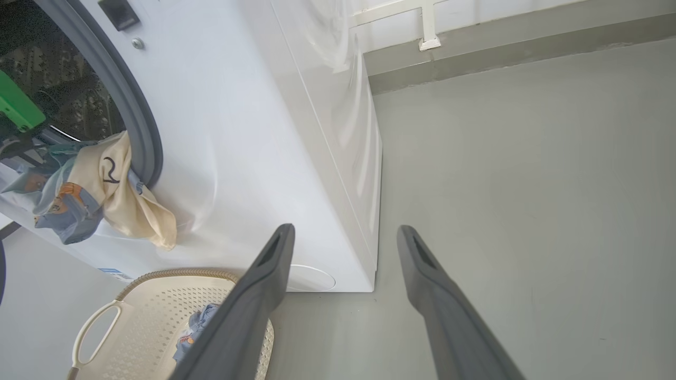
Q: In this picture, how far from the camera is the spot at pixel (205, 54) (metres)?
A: 0.163 metres, roughly.
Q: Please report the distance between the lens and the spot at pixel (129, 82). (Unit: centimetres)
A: It's about 20.8 centimetres away.
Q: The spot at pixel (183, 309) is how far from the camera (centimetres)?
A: About 50.8 centimetres.
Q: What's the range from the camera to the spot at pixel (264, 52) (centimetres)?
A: 16.6 centimetres.
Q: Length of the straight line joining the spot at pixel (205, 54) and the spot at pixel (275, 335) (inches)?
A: roughly 17.4 inches
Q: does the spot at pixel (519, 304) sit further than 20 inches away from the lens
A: No
